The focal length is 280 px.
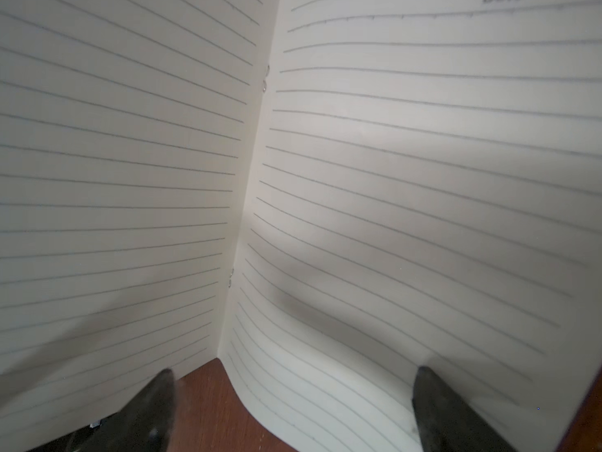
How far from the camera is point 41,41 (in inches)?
3.22

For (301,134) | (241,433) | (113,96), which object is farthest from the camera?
(241,433)

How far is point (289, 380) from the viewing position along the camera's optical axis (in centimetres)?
13.5

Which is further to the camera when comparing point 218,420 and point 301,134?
point 218,420

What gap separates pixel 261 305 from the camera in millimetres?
146

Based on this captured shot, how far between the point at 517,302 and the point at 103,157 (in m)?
0.14

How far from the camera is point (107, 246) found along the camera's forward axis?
0.11 m

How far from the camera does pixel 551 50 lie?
71 millimetres

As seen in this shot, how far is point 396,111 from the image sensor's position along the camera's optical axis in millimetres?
95

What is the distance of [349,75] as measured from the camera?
0.347ft

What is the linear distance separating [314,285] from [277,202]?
0.04 m

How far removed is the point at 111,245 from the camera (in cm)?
11.1

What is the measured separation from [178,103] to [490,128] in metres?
0.11

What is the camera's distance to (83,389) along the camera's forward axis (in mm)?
123

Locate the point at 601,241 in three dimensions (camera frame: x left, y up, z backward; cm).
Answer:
(-7.3, -0.4, -6.7)

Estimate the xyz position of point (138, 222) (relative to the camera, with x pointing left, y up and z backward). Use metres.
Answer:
(0.069, 0.001, -0.116)

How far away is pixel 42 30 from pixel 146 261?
0.08m

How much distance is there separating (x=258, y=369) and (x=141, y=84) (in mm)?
136

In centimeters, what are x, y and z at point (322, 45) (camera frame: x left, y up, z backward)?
(-0.9, 6.9, -11.4)

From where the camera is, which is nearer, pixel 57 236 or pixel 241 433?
pixel 57 236

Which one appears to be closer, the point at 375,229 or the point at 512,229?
the point at 512,229

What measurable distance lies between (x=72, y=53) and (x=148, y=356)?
125mm

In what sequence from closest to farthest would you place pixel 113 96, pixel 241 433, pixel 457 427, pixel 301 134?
1. pixel 457 427
2. pixel 113 96
3. pixel 301 134
4. pixel 241 433
